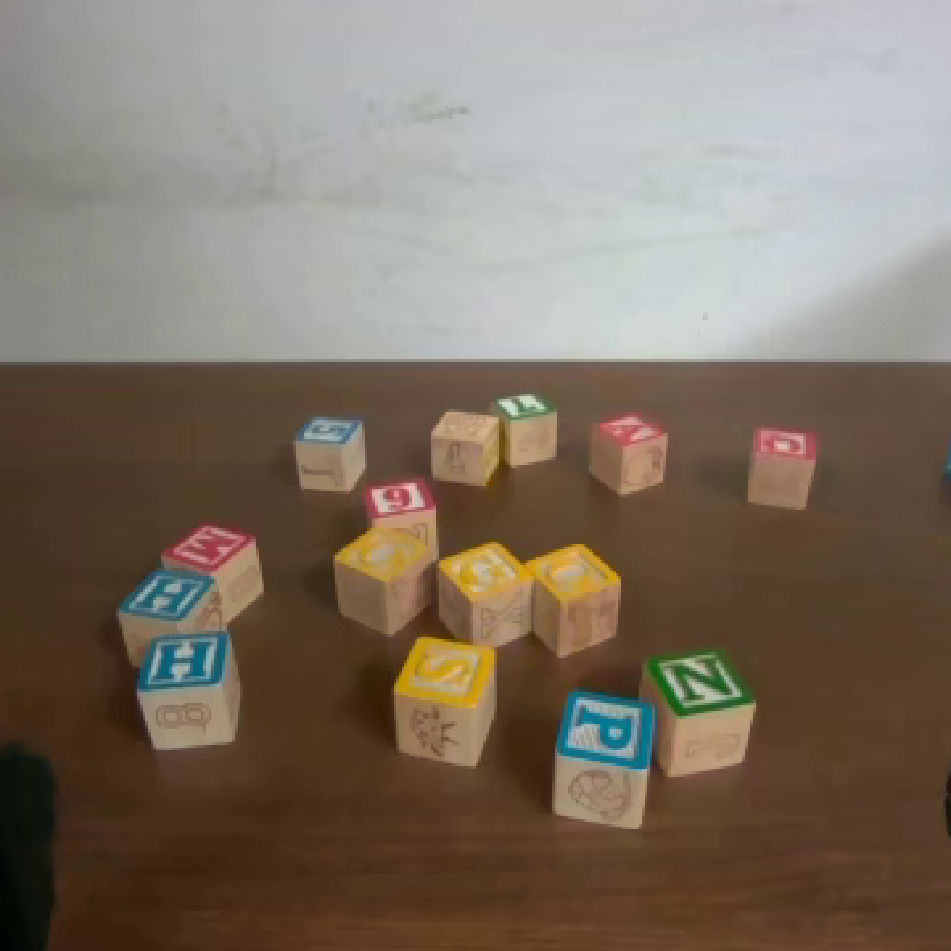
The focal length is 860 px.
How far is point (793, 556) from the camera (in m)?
0.417
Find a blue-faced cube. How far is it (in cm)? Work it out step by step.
Pixel: (188, 672)
Edges: (185, 634), (192, 745)
Size in the image = sqrt((192 - 185)**2 + (745 - 634)**2) = 111 px
Actual size ~ 4.0 cm
Depth = focal length * actual size / size in the image = 860 * 4.0 / 111 = 31.0 cm
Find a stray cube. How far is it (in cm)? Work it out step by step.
Pixel: (606, 748)
Edges: (593, 823), (613, 697)
Size in the image = sqrt((613 - 593)**2 + (823 - 697)**2) = 128 px
Actual size ~ 4.1 cm
Depth = focal length * actual size / size in the image = 860 * 4.1 / 128 = 27.5 cm
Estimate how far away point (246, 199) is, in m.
0.577
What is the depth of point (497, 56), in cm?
52.6
